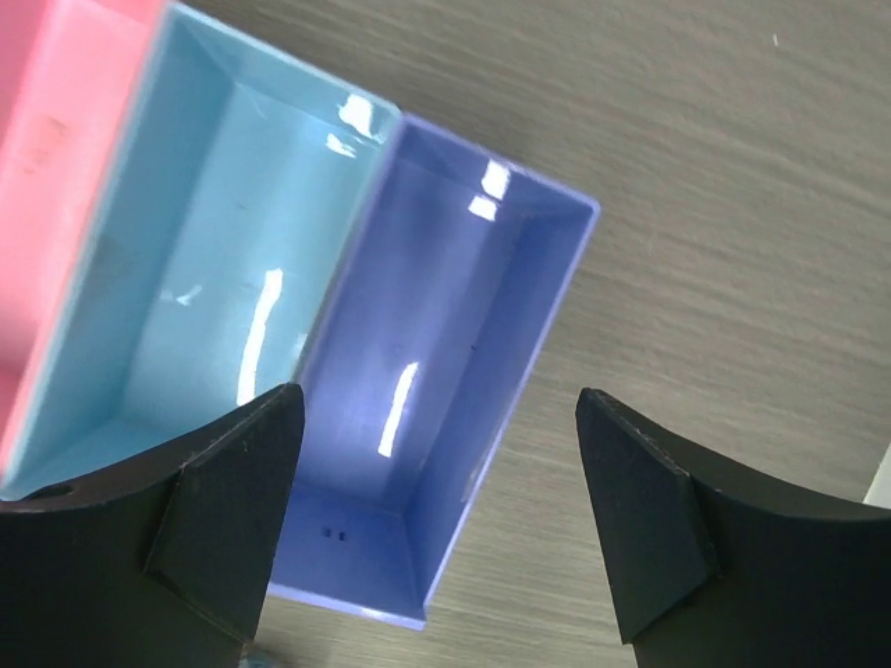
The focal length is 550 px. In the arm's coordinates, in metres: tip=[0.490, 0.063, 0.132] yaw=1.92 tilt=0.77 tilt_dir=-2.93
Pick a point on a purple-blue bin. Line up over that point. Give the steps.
Purple-blue bin: at (443, 299)
Going straight down, the gripper lands at: (411, 346)
Error right in the image ≈ 0.014 m
Error up in the image ≈ 0.021 m
Image right, in the arm's axes = (cos(yaw), sin(yaw)) = (cos(1.92), sin(1.92)) = (-0.342, 0.940)
Image up, in the arm's axes = (-sin(yaw), cos(yaw)) = (-0.940, -0.342)
Move = error right × image right + error up × image up = 0.014 × (-0.342, 0.940) + 0.021 × (-0.940, -0.342) = (-0.025, 0.006) m
Target = tip + move = (0.490, 0.063) + (-0.025, 0.006) = (0.465, 0.069) m
Length of the move = √((-0.025)² + 0.006²) = 0.026 m
Lined up before the move (within 0.02 m)? 0.026 ≥ 0.02, so no
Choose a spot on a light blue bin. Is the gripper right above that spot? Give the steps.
Light blue bin: at (255, 153)
Going straight down, the gripper lands at: (411, 346)
Error right in the image ≈ -0.067 m
Error up in the image ≈ 0.085 m
Image right, in the arm's axes = (cos(yaw), sin(yaw)) = (cos(1.92), sin(1.92)) = (-0.342, 0.940)
Image up, in the arm's axes = (-sin(yaw), cos(yaw)) = (-0.940, -0.342)
Move = error right × image right + error up × image up = -0.067 × (-0.342, 0.940) + 0.085 × (-0.940, -0.342) = (-0.057, -0.092) m
Target = tip + move = (0.490, 0.063) + (-0.057, -0.092) = (0.433, -0.029) m
Length of the move = √((-0.057)² + (-0.092)²) = 0.108 m
Lined up (within 0.02 m)? 0.108 ≥ 0.02, so no
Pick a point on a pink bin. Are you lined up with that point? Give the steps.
Pink bin: at (73, 54)
Going straight down, the gripper lands at: (411, 346)
Error right in the image ≈ -0.136 m
Error up in the image ≈ 0.121 m
Image right, in the arm's axes = (cos(yaw), sin(yaw)) = (cos(1.92), sin(1.92)) = (-0.342, 0.940)
Image up, in the arm's axes = (-sin(yaw), cos(yaw)) = (-0.940, -0.342)
Move = error right × image right + error up × image up = -0.136 × (-0.342, 0.940) + 0.121 × (-0.940, -0.342) = (-0.067, -0.169) m
Target = tip + move = (0.490, 0.063) + (-0.067, -0.169) = (0.423, -0.106) m
Length of the move = √((-0.067)² + (-0.169)²) = 0.182 m
Lined up (within 0.02 m)? 0.182 ≥ 0.02, so no
